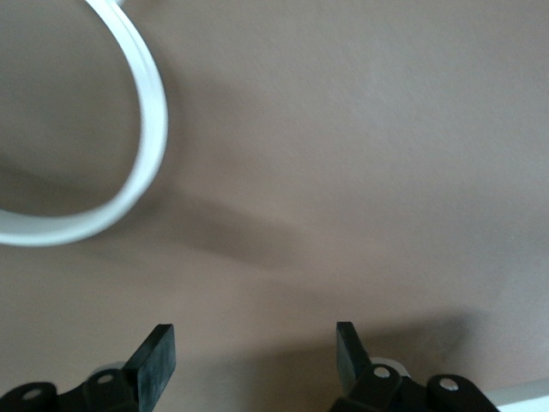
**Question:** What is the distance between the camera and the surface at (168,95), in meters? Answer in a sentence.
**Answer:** In camera coordinates, the surface at (168,95) has a depth of 0.196 m.

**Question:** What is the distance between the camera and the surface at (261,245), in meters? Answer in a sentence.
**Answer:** In camera coordinates, the surface at (261,245) has a depth of 0.240 m.

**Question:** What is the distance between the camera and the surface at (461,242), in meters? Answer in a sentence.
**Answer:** In camera coordinates, the surface at (461,242) has a depth of 0.258 m.

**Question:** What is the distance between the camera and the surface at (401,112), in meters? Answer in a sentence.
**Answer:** In camera coordinates, the surface at (401,112) has a depth of 0.215 m.

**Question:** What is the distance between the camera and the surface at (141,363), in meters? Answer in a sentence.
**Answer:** In camera coordinates, the surface at (141,363) has a depth of 0.119 m.

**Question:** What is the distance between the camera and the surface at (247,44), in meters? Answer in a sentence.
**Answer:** In camera coordinates, the surface at (247,44) has a depth of 0.191 m.

